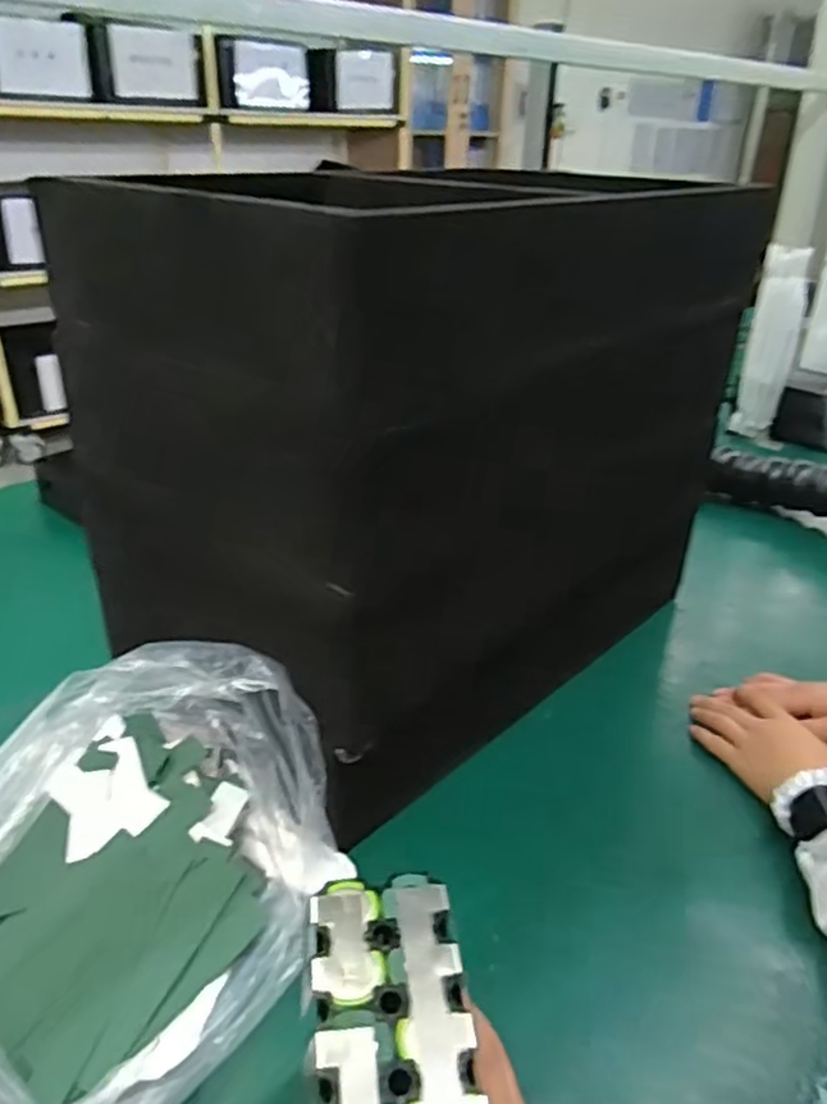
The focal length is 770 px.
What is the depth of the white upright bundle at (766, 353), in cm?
130.6
